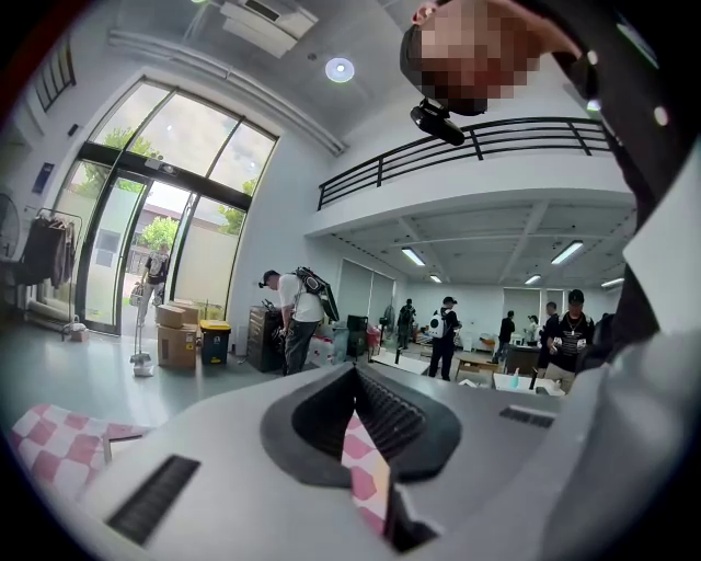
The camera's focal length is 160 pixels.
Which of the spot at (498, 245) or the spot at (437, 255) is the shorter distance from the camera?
The spot at (498, 245)
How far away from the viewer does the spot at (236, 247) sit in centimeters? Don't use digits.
Two hundred fifty-nine centimetres
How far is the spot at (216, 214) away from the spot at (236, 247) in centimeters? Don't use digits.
Sixty-nine centimetres
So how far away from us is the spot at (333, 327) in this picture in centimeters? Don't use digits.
Three hundred fifty centimetres
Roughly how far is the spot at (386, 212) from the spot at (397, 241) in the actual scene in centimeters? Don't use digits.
One hundred sixty-four centimetres
